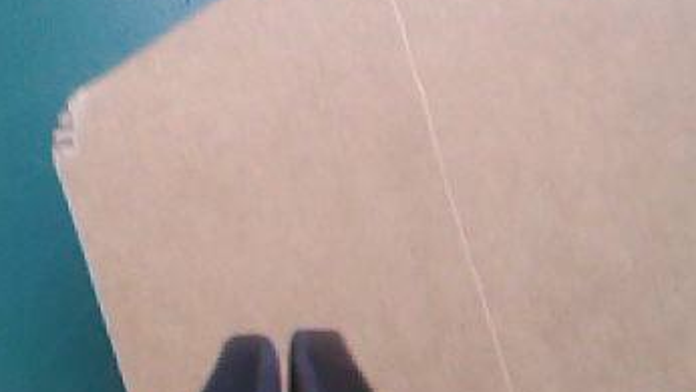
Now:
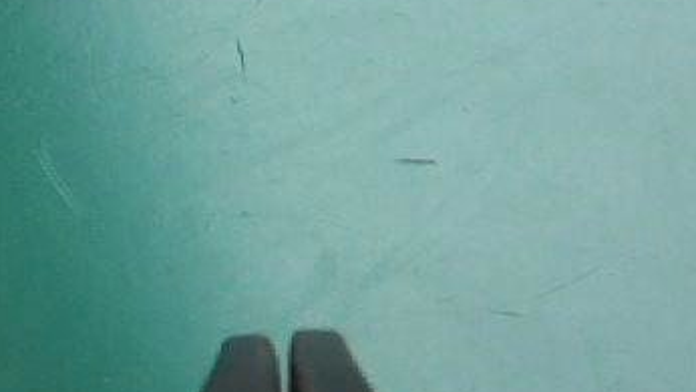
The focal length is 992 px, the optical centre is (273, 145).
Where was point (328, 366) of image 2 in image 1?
on the gripper
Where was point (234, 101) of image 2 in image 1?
hidden
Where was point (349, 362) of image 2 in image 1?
on the gripper
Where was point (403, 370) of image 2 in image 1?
out of view
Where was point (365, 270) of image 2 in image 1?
out of view
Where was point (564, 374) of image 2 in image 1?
out of view
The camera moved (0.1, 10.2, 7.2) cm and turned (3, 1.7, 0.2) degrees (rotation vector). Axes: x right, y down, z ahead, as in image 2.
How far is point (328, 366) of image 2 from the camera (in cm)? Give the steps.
In image 1: it moves with the camera, so can't triangulate
Estimated depth ≈ 10.5 cm
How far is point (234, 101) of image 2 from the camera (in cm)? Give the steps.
In image 1: hidden, so can't triangulate
Estimated depth ≈ 24.1 cm
